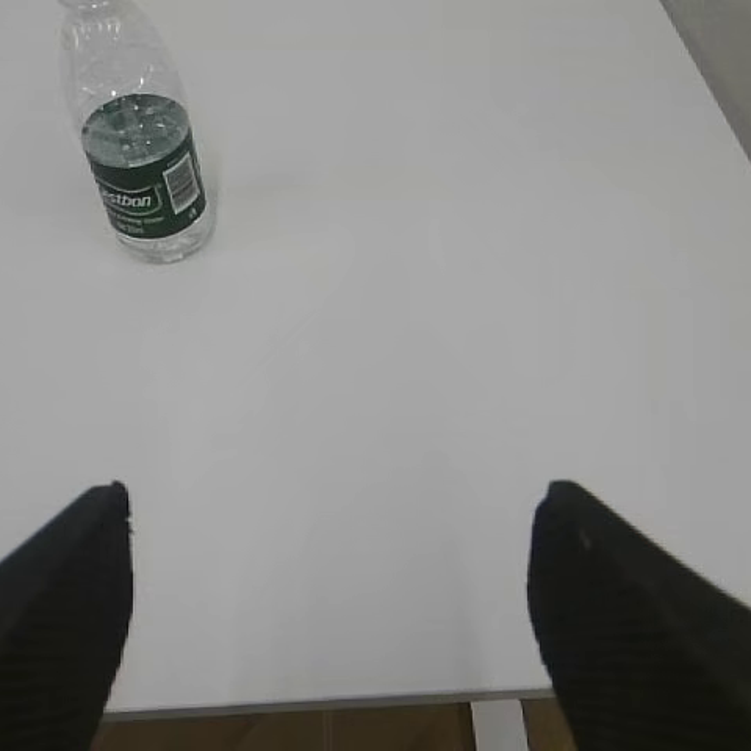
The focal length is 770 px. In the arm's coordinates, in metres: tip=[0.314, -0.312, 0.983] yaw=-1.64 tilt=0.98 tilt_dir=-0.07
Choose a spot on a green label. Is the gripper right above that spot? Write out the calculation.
Green label: pixel (152, 199)
Spot straight below the gripper: (321, 702)
Offset right in the image: about -0.087 m
Offset up in the image: about 0.248 m
Image right, in the arm's axes = (cos(yaw), sin(yaw)) = (cos(-1.64), sin(-1.64)) = (-0.069, -0.998)
Image up, in the arm's axes = (-sin(yaw), cos(yaw)) = (0.998, -0.069)
Move = offset right * image right + offset up * image up = -0.087 * (-0.069, -0.998) + 0.248 * (0.998, -0.069) = (0.254, 0.070) m
Target = tip + move = (0.314, -0.312) + (0.254, 0.070) = (0.568, -0.242) m
Distance to move = sqrt(0.254^2 + 0.070^2) = 0.263 m
Lined up (within 0.02 m)? 0.263 >= 0.02, so no
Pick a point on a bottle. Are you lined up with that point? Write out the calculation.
Bottle: pixel (125, 94)
Spot straight below the gripper: (321, 702)
Offset right in the image: about -0.091 m
Offset up in the image: about 0.263 m
Image right, in the arm's axes = (cos(yaw), sin(yaw)) = (cos(-1.64), sin(-1.64)) = (-0.069, -0.998)
Image up, in the arm's axes = (-sin(yaw), cos(yaw)) = (0.998, -0.069)
Move = offset right * image right + offset up * image up = -0.091 * (-0.069, -0.998) + 0.263 * (0.998, -0.069) = (0.269, 0.073) m
Target = tip + move = (0.314, -0.312) + (0.269, 0.073) = (0.583, -0.239) m
Distance to move = sqrt(0.269^2 + 0.073^2) = 0.279 m
Lined up (within 0.02 m)? 0.279 >= 0.02, so no
